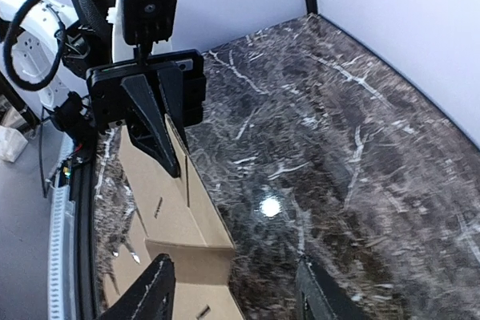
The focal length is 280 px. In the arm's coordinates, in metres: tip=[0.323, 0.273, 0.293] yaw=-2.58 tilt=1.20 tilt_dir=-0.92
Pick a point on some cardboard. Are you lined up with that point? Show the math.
Cardboard: at (184, 225)
Where the gripper would land, going straight down: (288, 313)
Gap right in the picture ≈ -0.059 m
Gap up in the picture ≈ 0.054 m
Picture right, in the arm's axes = (cos(yaw), sin(yaw)) = (cos(-2.58), sin(-2.58)) = (-0.846, -0.533)
Picture up, in the arm's axes = (-sin(yaw), cos(yaw)) = (0.533, -0.846)
Move = gap right × picture right + gap up × picture up = -0.059 × (-0.846, -0.533) + 0.054 × (0.533, -0.846) = (0.079, -0.014) m
Goal = tip + move = (0.323, 0.273) + (0.079, -0.014) = (0.402, 0.259) m
Distance to move = √(0.079² + (-0.014)²) = 0.080 m
Lined up (within 0.02 m)? 0.080 ≥ 0.02, so no
